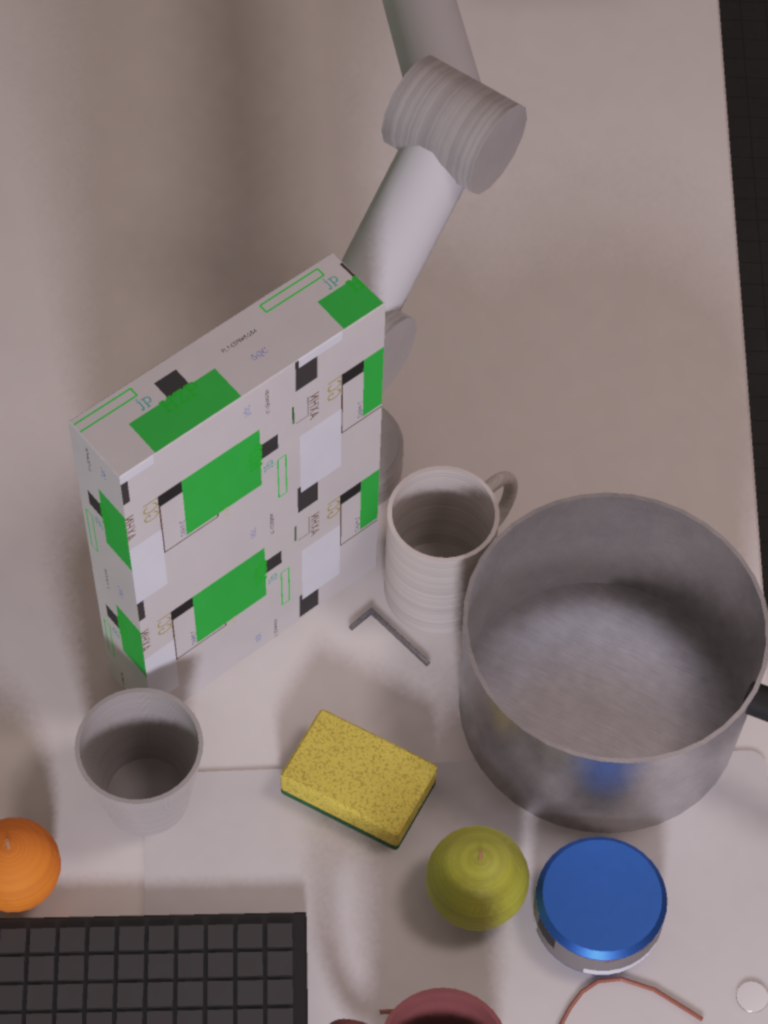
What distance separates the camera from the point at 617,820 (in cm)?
157.3

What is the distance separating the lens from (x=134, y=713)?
5.145 feet

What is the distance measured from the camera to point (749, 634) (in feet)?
5.22

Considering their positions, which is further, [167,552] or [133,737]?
[133,737]

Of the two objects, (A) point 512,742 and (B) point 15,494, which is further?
(B) point 15,494

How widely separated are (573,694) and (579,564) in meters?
0.09

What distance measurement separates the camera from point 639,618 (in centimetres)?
167.3

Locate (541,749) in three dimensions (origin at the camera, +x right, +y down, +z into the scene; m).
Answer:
(0.100, 0.151, 1.508)

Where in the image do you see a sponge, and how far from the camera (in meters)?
[358,779], 1.577 meters

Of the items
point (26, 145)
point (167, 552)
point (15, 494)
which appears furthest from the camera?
point (26, 145)

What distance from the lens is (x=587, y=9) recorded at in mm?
1981

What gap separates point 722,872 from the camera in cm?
157.8

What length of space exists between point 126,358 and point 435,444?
9.56 inches

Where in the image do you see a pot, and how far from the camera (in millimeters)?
[610,660], 1655 millimeters

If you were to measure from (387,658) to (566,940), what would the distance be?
0.821 ft

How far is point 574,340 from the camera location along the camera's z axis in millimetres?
1804

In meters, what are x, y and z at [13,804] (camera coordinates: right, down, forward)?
(-0.248, 0.196, 1.595)

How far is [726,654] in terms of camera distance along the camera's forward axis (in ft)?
5.41

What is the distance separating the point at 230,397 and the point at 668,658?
0.43 meters
